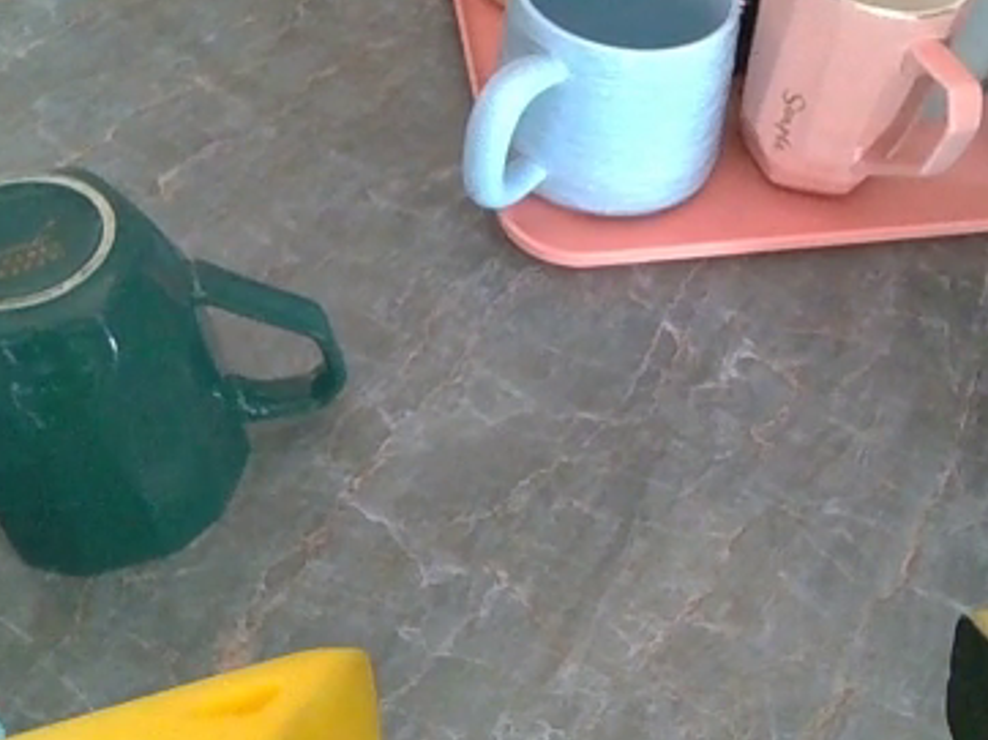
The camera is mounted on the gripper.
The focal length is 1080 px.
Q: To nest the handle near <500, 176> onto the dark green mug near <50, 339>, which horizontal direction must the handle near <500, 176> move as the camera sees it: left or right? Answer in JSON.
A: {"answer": "left"}
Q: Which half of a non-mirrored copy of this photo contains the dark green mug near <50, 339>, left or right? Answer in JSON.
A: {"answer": "left"}
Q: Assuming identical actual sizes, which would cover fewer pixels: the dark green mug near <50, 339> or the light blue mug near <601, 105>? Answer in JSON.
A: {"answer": "the light blue mug"}
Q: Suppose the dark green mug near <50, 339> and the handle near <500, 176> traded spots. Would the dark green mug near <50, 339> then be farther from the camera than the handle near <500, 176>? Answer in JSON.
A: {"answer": "yes"}
